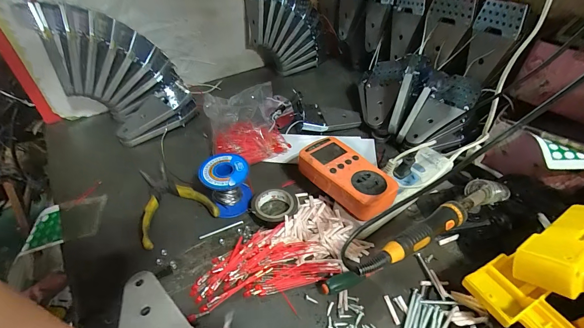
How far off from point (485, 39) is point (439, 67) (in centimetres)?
7.7

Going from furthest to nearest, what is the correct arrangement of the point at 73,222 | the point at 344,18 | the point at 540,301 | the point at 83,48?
1. the point at 344,18
2. the point at 83,48
3. the point at 73,222
4. the point at 540,301

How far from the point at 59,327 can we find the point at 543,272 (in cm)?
40.1

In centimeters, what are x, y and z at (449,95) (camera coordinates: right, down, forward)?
(27.2, -11.8, 51.1)

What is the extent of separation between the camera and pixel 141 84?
0.524m

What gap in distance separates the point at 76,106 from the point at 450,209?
615 mm

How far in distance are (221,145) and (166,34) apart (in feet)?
0.923

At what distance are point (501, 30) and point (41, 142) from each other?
1.155m

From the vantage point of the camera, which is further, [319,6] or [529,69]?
[319,6]

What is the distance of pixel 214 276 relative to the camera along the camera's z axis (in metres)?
0.325

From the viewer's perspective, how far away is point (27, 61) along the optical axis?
0.460 m

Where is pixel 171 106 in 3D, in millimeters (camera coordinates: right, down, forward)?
(-208, -100, 511)

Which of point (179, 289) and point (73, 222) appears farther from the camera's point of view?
point (73, 222)

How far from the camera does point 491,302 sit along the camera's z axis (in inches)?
10.76

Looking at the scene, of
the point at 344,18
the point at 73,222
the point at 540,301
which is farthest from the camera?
the point at 344,18

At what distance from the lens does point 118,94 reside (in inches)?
20.45

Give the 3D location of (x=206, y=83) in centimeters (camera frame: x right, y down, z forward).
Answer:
(-18.4, -17.5, 64.0)

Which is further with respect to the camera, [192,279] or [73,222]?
[73,222]

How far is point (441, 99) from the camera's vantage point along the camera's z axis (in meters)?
0.504

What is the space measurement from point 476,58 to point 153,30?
1.879 ft

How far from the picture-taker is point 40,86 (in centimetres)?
48.8

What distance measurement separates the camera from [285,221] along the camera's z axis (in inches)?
14.61

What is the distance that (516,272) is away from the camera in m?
0.292
